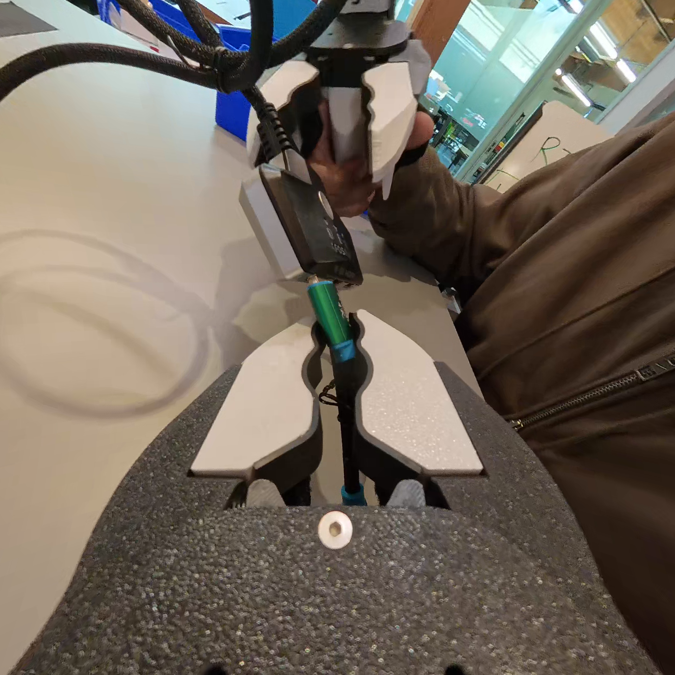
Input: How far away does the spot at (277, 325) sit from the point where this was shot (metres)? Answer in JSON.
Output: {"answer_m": 0.241}
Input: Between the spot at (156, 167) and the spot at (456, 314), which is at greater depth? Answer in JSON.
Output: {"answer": "spot at (456, 314)"}
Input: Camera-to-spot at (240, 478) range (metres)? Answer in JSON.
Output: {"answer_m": 0.062}
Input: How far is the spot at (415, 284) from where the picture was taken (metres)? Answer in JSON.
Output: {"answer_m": 0.409}
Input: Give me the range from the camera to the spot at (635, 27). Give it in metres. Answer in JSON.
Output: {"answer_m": 3.187}
